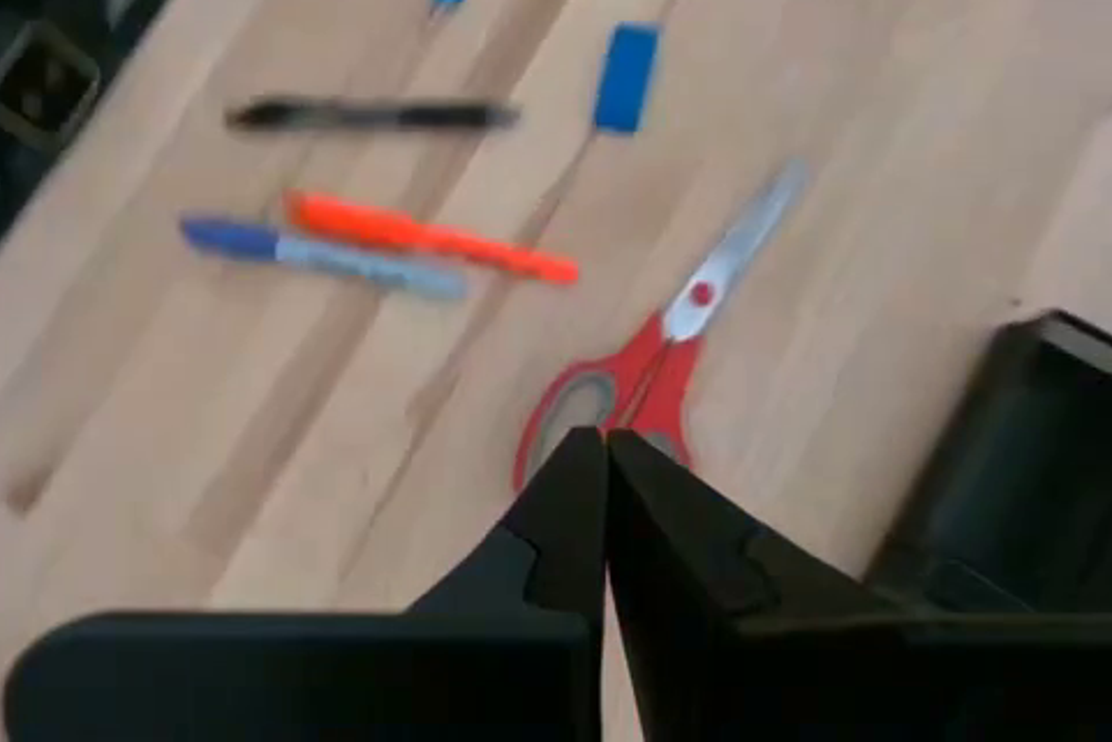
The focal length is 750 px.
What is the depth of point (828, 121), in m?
0.332
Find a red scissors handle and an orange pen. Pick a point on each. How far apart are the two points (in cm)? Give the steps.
Red scissors handle: pixel (639, 380), depth ≈ 31.2 cm
Orange pen: pixel (354, 223), depth ≈ 34.1 cm
Offset in the image plane ≈ 14.3 cm
Depth offset = 34.1 - 31.2 = 2.9 cm
Total distance = √(offset in the image plane² + depth offset²) = √(14.3² + 2.9²) = 14.6 cm
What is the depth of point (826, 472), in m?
0.304
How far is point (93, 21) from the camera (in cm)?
35.7
